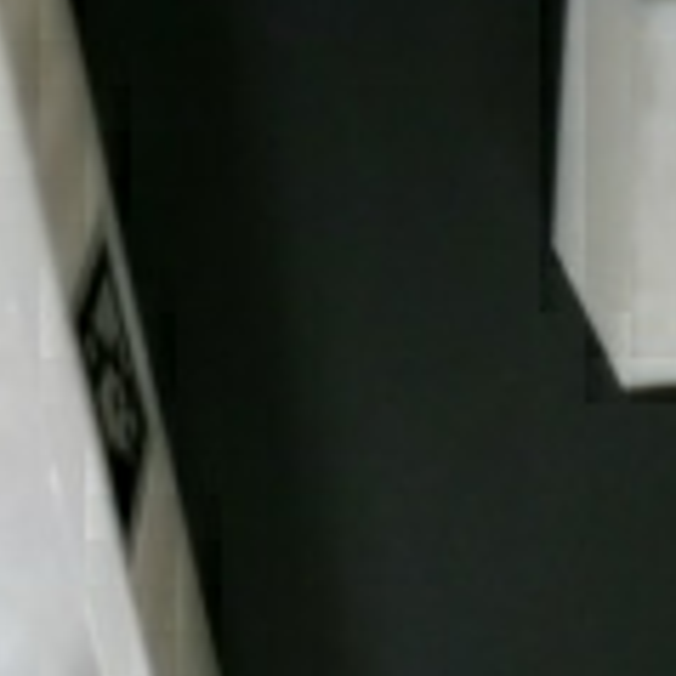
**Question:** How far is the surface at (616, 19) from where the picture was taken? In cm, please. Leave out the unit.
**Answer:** 12.4

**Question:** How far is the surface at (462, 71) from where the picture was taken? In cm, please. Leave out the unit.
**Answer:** 14.0

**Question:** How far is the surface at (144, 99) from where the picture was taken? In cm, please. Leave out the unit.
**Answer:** 13.6

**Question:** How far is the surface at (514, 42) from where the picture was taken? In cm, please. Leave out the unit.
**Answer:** 14.0

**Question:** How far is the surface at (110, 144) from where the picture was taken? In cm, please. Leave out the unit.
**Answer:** 13.7

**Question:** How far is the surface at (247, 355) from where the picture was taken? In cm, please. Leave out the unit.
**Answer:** 14.8

